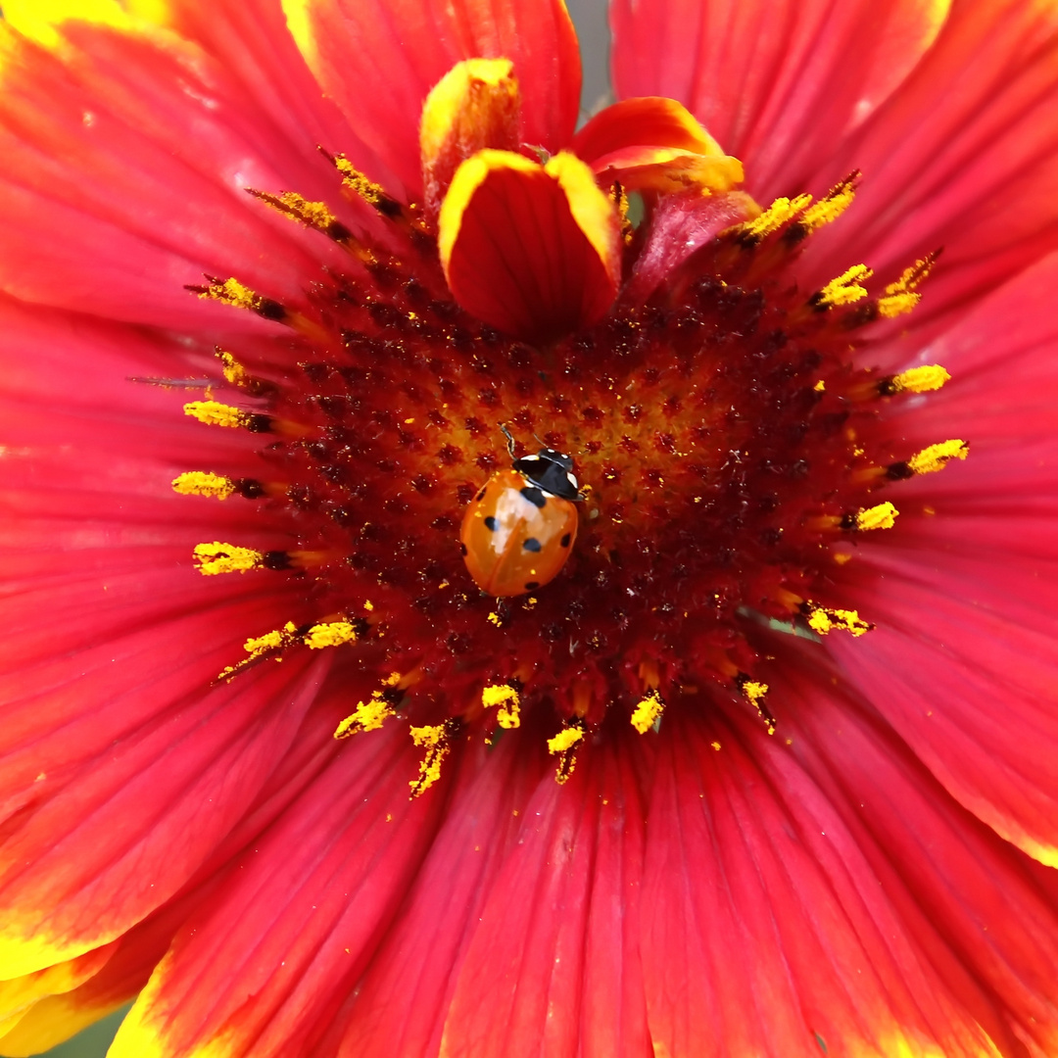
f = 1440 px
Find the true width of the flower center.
36 mm.
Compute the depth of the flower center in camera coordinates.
67 mm.
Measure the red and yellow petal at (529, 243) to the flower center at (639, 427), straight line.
10 mm.
